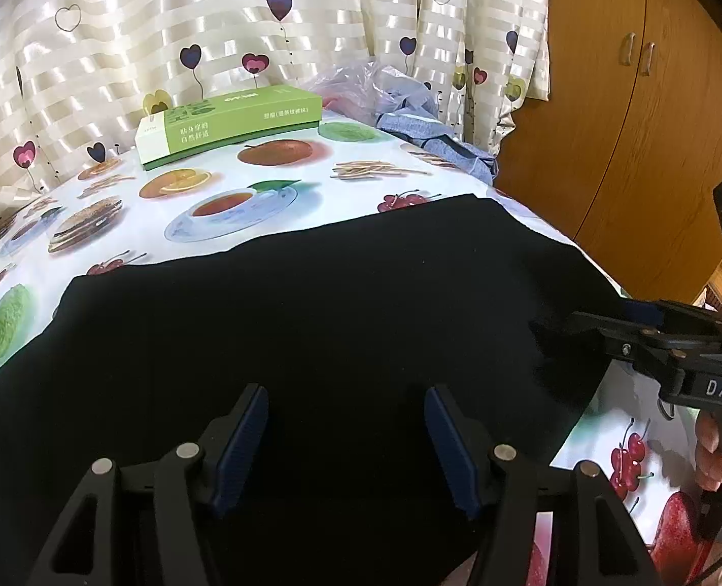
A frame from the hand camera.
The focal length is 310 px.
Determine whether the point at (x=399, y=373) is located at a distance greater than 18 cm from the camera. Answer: no
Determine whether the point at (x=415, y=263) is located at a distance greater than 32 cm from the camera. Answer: no
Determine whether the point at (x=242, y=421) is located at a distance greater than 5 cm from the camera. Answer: yes
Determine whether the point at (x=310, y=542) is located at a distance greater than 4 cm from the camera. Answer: yes
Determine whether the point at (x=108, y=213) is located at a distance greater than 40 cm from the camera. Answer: no
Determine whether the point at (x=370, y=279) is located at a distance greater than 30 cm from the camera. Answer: no
